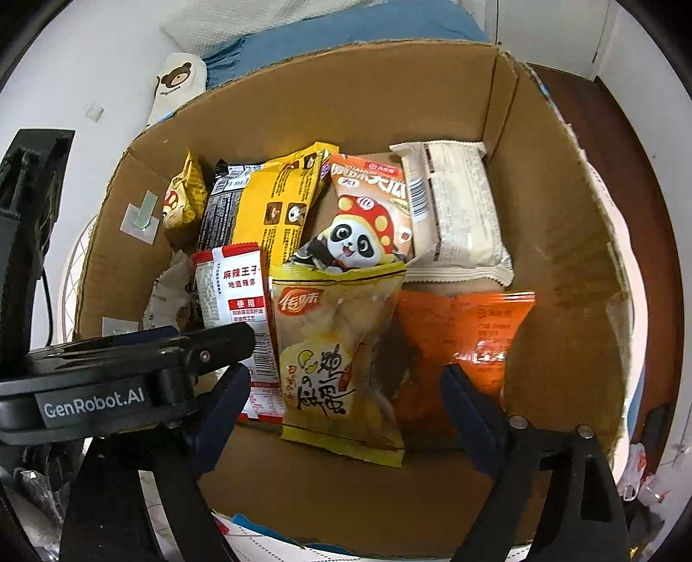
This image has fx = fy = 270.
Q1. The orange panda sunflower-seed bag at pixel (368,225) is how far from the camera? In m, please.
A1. 0.158

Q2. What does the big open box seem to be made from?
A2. It looks like brown cardboard.

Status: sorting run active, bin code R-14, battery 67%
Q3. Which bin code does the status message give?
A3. The bin code is R-14.

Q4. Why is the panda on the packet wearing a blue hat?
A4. Its hat is red with pale spots.

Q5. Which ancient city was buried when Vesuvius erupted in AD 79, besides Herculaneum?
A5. Pompeii was buried by that eruption.

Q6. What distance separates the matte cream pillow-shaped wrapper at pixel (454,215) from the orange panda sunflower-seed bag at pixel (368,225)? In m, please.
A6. 0.052

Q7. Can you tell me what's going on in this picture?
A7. A black gripper is held over an open box containing several colourful packets with Chinese writing.

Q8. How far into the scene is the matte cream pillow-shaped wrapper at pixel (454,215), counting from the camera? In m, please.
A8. 0.142

